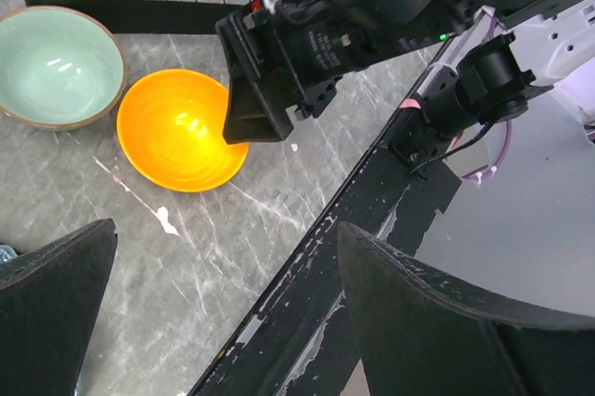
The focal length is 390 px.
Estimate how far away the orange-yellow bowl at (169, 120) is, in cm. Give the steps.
Actual size ≈ 12.6 cm
Opposite edges: (156, 72), (202, 191)
Apparent size = √((202 − 156)² + (191 − 72)²) = 128 px
Distance from the camera = focal length × actual size / apparent size = 390 × 12.6 / 128 = 38.4 cm
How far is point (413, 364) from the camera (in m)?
0.08
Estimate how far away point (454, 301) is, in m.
0.07
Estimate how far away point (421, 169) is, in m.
0.50
